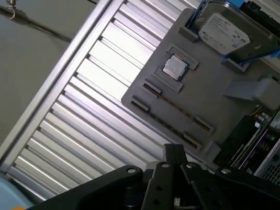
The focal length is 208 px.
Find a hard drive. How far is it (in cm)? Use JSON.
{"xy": [226, 34], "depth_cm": 27.7}
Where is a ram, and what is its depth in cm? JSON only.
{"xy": [244, 142], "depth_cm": 29.6}
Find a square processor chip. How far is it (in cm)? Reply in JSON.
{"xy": [174, 68], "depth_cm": 35.2}
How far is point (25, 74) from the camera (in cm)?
109.3
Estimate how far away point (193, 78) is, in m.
0.364
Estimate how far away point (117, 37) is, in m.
0.369
